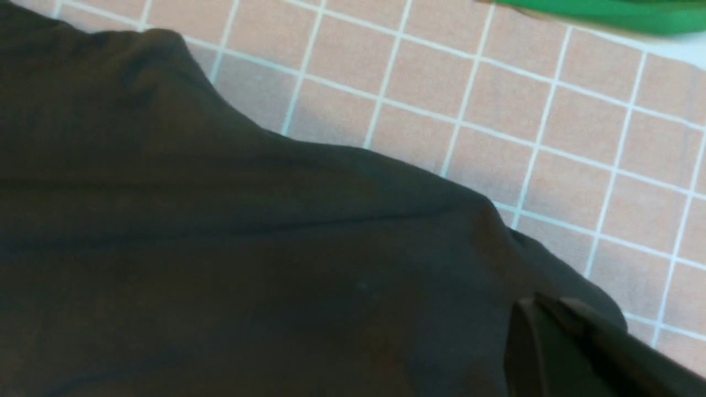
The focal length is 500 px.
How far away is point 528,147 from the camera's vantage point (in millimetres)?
279

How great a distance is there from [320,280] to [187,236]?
72mm

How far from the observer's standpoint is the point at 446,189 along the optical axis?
26.8cm

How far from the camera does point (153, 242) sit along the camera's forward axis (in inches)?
10.18

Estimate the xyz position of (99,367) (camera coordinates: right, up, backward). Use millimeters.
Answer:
(-131, -79, -250)

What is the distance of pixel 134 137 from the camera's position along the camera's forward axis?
267 millimetres

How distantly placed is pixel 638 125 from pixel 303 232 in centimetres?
19.5

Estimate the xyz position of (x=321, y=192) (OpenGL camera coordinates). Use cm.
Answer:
(-2.2, 0.8, -26.3)

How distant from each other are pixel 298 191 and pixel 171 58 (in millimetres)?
103

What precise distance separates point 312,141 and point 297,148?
0.043 feet

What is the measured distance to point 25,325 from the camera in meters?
0.247

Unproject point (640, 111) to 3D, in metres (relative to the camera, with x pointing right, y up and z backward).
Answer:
(0.155, 0.054, -0.281)

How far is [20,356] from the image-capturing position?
246 mm

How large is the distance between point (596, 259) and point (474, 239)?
71mm

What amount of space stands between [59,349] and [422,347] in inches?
7.14

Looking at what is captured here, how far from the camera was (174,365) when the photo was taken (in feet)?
0.827

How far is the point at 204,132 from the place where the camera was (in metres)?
0.268

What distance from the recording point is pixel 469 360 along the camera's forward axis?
261 mm
